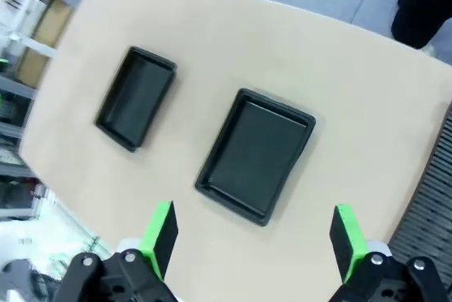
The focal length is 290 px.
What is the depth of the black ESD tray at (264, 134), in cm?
46.7
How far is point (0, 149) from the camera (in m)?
1.633
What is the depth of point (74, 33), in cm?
68.3
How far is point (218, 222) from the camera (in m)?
0.489
